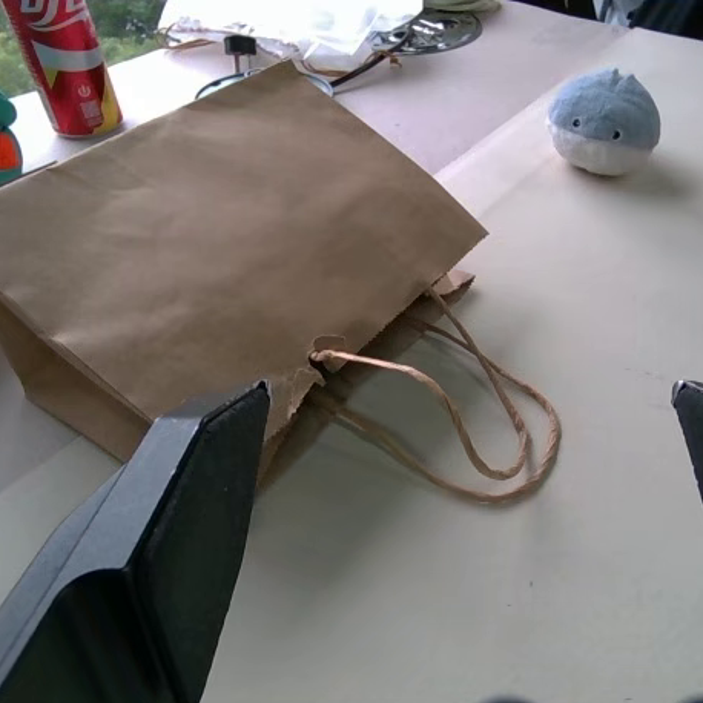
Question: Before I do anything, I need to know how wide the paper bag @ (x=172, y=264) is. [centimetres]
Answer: 21.0

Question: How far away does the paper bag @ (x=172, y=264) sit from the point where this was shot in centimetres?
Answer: 23.7

